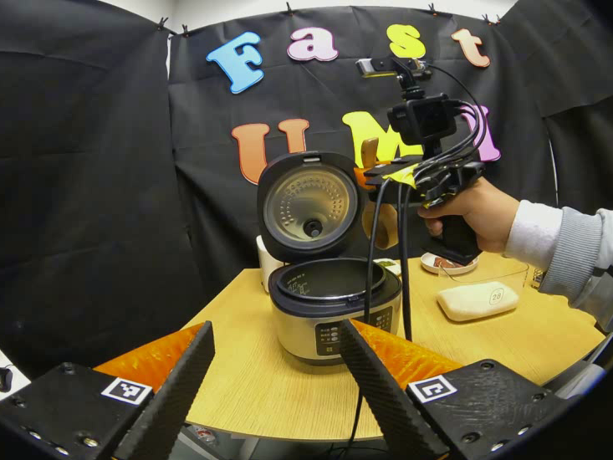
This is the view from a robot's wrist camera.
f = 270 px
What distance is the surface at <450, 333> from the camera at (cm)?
43.6 centimeters, roughly.
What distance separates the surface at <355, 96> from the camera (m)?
Approximately 0.976 meters.
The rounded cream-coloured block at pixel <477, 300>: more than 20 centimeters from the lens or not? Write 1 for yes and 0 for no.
1
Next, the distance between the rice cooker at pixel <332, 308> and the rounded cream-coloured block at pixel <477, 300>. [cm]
Just about 34.1 centimeters.
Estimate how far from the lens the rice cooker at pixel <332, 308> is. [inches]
It's 14.5 inches away.
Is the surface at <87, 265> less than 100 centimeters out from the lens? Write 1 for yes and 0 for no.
1
